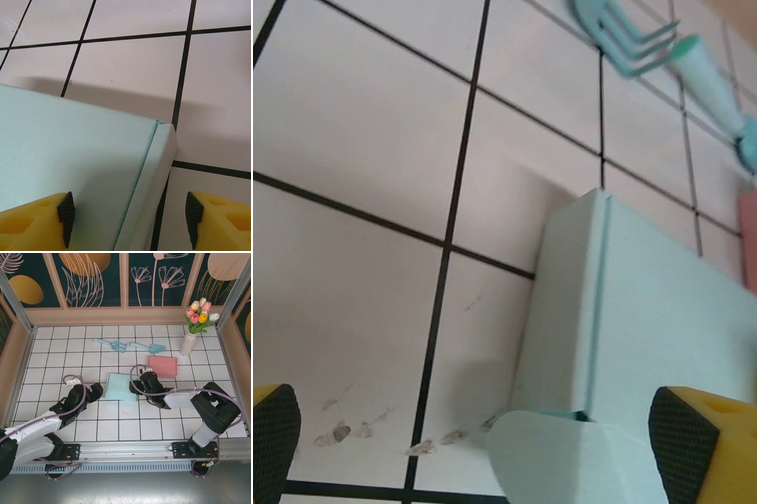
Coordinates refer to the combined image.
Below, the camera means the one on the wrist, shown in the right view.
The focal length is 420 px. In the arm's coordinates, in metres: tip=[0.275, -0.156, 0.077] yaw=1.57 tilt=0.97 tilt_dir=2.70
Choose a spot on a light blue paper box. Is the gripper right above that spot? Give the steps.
Light blue paper box: at (639, 305)
Spot straight below the gripper: (368, 409)
Offset right in the image ≈ 0.101 m
Offset up in the image ≈ 0.044 m
Image right, in the arm's axes = (cos(yaw), sin(yaw)) = (cos(1.57), sin(1.57)) = (0.001, 1.000)
Image up, in the arm's axes = (-sin(yaw), cos(yaw)) = (-1.000, 0.001)
Move = offset right × image right + offset up × image up = 0.101 × (0.001, 1.000) + 0.044 × (-1.000, 0.001) = (-0.044, 0.101) m
Goal = tip + move = (0.275, -0.156) + (-0.044, 0.101) = (0.231, -0.055) m
Distance to move = √((-0.044)² + 0.101²) = 0.110 m
Lined up (within 0.02 m)? 0.110 ≥ 0.02, so no
